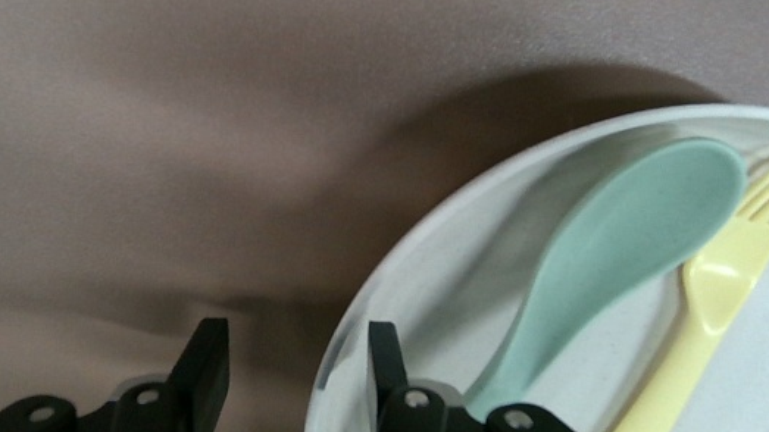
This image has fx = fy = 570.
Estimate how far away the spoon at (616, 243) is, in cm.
15.1
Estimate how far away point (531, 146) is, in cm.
16.4
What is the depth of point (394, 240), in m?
0.169
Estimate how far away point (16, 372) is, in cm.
16.9
